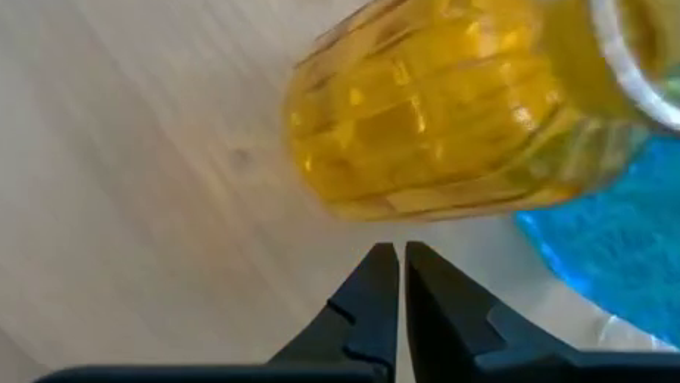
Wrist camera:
Q1. please estimate depth for point (x=315, y=30)
Answer in a sentence.
A1. It's roughly 161 millimetres from the lens.

Q2. Say whether the amber vase @ (x=465, y=78) is located less than 100 millimetres from the camera that shot this. Return a boolean.
A2. true

Q3. What's the camera's distance to the teal vase @ (x=671, y=211)? Answer in a sentence.
A3. I'd estimate 124 millimetres.

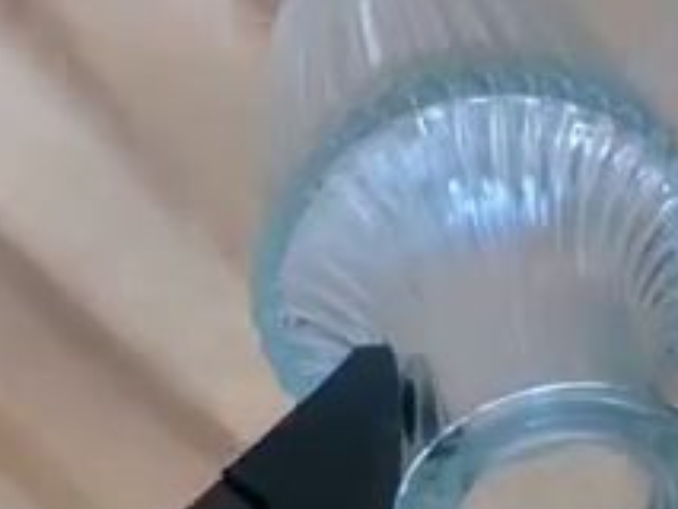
Q4. please estimate depth for point (x=444, y=208)
Answer in a sentence.
A4. It's roughly 119 millimetres from the lens.

Q5. Say whether point (x=275, y=39) is located less than 300 millimetres from the camera that shot this. Return a boolean.
A5. true

Q6. What's the camera's distance to point (x=179, y=46)? Answer in a sentence.
A6. I'd estimate 247 millimetres.

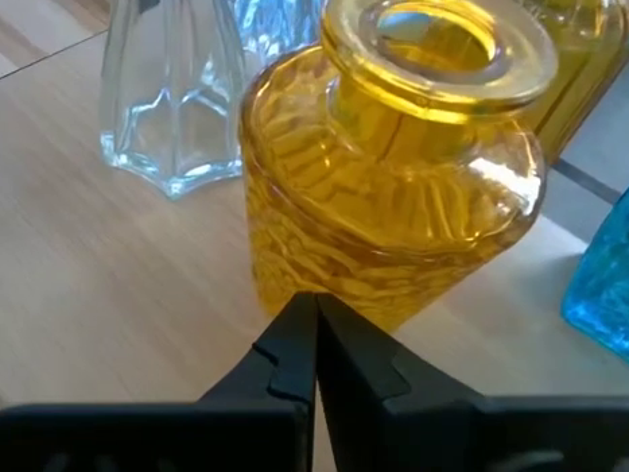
Q7. please estimate depth for point (x=612, y=140)
Answer in a sentence.
A7. It's roughly 1718 millimetres from the lens.

Q8. Say whether point (x=314, y=354) is located less than 100 millimetres from the camera that shot this. Return a boolean.
A8. true

Q9. What's the camera's distance to point (x=583, y=96)? Answer in a sentence.
A9. I'd estimate 131 millimetres.

